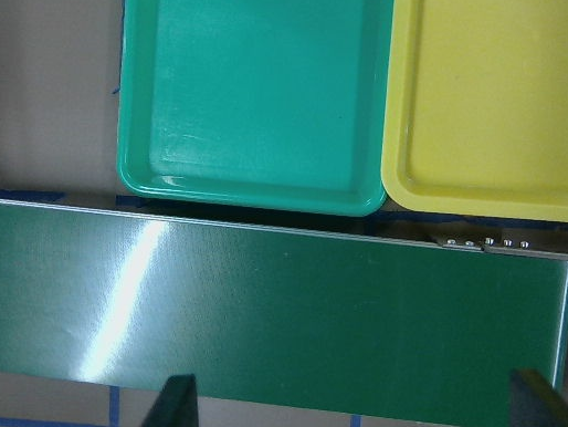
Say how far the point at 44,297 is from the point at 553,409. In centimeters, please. 43.2 cm.
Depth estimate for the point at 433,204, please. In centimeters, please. 45.0 cm.
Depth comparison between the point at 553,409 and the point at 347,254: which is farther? The point at 347,254.
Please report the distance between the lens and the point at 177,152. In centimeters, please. 50.0 cm.
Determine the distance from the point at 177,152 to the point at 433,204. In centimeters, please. 24.6 cm.
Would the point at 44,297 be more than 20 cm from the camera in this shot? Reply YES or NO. YES.
